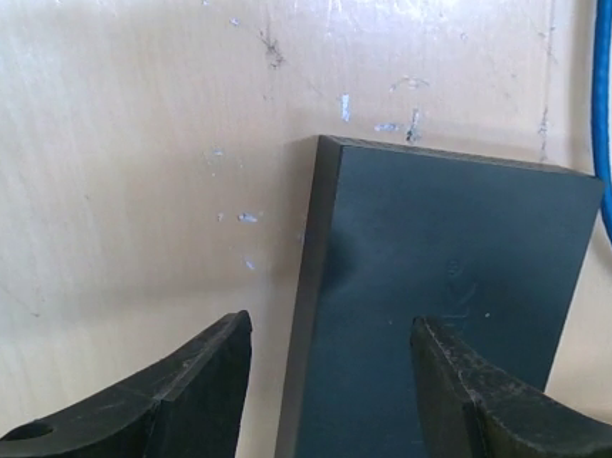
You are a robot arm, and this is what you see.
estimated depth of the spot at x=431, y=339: 11.7 centimeters.
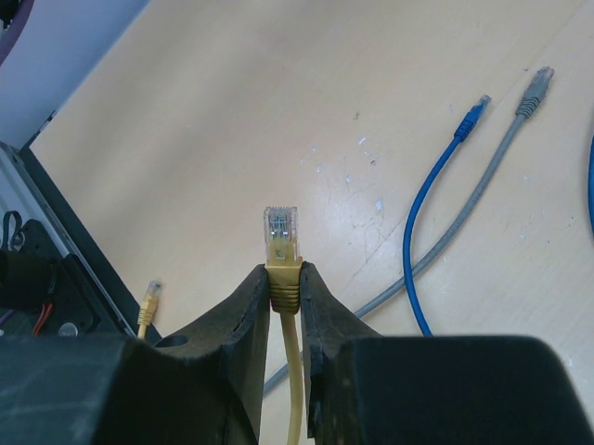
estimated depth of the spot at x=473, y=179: 29.5 centimeters.
